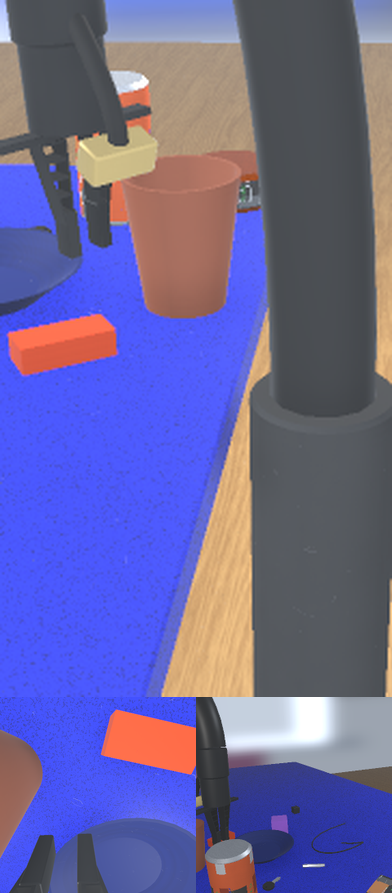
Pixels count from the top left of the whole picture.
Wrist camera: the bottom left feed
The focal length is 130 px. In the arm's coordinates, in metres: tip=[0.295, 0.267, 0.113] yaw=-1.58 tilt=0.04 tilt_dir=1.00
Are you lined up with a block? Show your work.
Block: pixel (154, 742)
Going straight down, the gripper lands at: (71, 815)
Offset right in the image ≈ 0.063 m
Offset up in the image ≈ 0.067 m
Image right, in the arm's axes = (cos(yaw), sin(yaw)) = (cos(-1.58), sin(-1.58)) = (-0.009, -1.000)
Image up, in the arm's axes = (-sin(yaw), cos(yaw)) = (1.000, -0.009)
Move = offset right × image right + offset up × image up = 0.063 × (-0.009, -1.000) + 0.067 × (1.000, -0.009) = (0.066, -0.064) m
New position = tip + move = (0.295, 0.267) + (0.066, -0.064) = (0.361, 0.203) m
Length of the move = √(0.066² + (-0.064)²) = 0.092 m
Lined up (within 0.02 m)? 0.092 ≥ 0.02, so no
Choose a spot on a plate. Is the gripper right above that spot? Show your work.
Plate: pixel (138, 858)
Going straight down, the gripper lands at: (71, 815)
Offset right in the image ≈ 0.072 m
Offset up in the image ≈ -0.053 m
Image right, in the arm's axes = (cos(yaw), sin(yaw)) = (cos(-1.58), sin(-1.58)) = (-0.009, -1.000)
Image up, in the arm's axes = (-sin(yaw), cos(yaw)) = (1.000, -0.009)
Move = offset right × image right + offset up × image up = 0.072 × (-0.009, -1.000) + (-0.053) × (1.000, -0.009) = (-0.054, -0.072) m
New position = tip + move = (0.295, 0.267) + (-0.054, -0.072) = (0.241, 0.195) m
Length of the move = √((-0.054)² + (-0.072)²) = 0.090 m
Lined up (within 0.02 m)? 0.090 ≥ 0.02, so no
